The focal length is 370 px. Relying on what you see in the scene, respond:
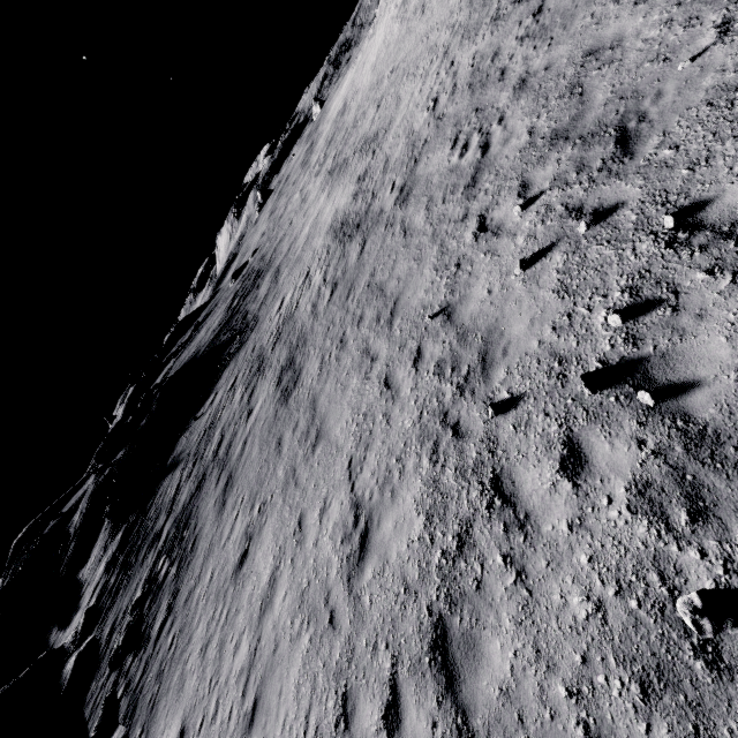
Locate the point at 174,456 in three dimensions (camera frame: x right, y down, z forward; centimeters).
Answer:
(-1311, 588, 2491)

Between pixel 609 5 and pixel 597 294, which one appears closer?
pixel 597 294

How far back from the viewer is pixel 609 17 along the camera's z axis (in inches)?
305

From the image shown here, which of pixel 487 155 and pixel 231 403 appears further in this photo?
pixel 231 403

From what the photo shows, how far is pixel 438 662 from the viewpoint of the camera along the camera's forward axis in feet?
15.6

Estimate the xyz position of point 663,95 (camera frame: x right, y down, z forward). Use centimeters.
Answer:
(459, -427, 575)

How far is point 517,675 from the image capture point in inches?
157

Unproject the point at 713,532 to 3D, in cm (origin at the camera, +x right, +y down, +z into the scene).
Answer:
(303, 144, 325)

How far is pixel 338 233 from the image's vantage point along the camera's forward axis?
757 inches

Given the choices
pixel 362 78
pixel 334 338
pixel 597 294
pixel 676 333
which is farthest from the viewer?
pixel 362 78

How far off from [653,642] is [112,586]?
2684 centimetres

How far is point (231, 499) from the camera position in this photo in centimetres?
1403

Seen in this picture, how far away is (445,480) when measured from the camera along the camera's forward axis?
5.98 meters

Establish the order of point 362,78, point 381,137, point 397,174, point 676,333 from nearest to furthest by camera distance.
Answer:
1. point 676,333
2. point 397,174
3. point 381,137
4. point 362,78

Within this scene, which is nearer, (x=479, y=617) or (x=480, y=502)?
(x=479, y=617)

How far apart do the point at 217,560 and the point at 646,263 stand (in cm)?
1401

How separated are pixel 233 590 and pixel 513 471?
30.8ft

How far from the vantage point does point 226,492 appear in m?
14.8

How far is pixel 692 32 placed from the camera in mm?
5809

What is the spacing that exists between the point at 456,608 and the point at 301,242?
26.9 meters

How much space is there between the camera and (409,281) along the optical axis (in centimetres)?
1009

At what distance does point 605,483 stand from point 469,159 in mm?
9426

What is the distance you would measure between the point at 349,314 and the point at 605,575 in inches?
405
